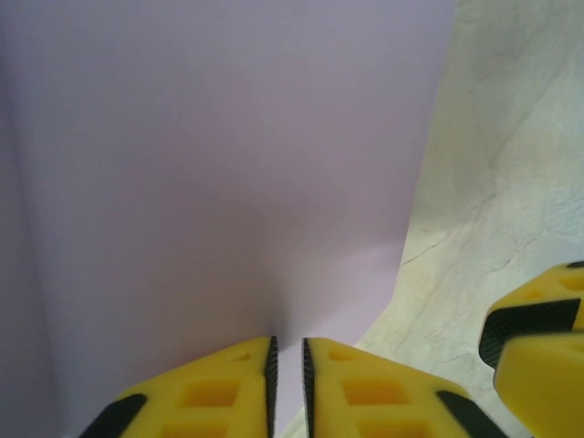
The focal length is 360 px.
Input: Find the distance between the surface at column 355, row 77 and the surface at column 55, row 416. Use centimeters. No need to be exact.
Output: Approximately 11 cm.
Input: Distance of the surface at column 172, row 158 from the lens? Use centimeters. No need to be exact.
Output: Approximately 8 cm.
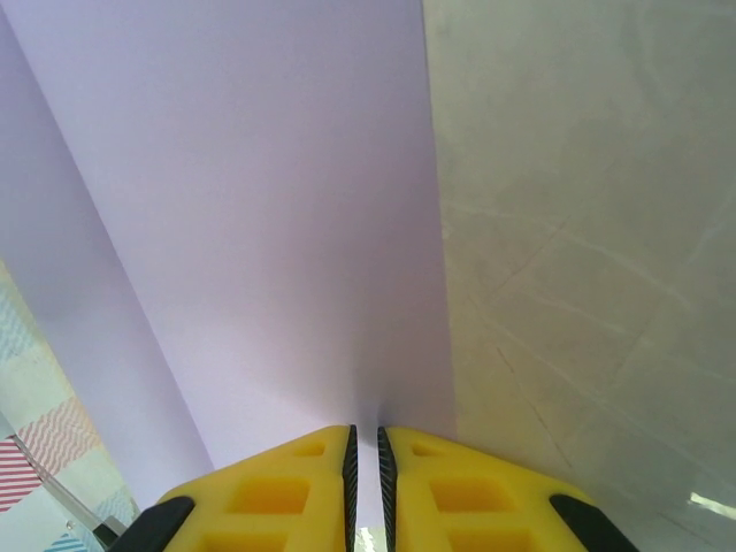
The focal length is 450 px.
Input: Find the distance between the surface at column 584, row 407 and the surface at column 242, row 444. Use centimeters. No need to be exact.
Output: Approximately 11 cm.
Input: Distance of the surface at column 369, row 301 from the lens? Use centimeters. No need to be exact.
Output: Approximately 8 cm.
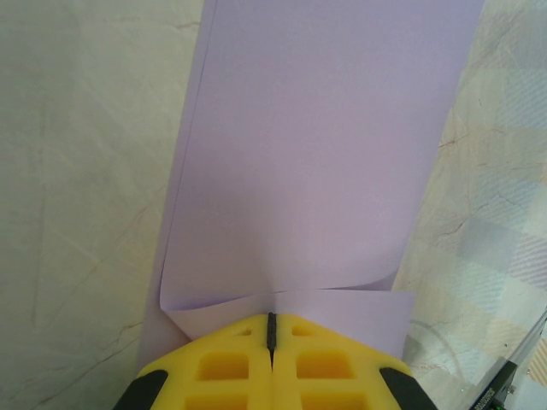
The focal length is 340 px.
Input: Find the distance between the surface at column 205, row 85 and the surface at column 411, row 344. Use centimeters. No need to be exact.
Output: Approximately 17 cm.
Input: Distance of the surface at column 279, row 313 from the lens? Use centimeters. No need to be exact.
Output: Approximately 10 cm.
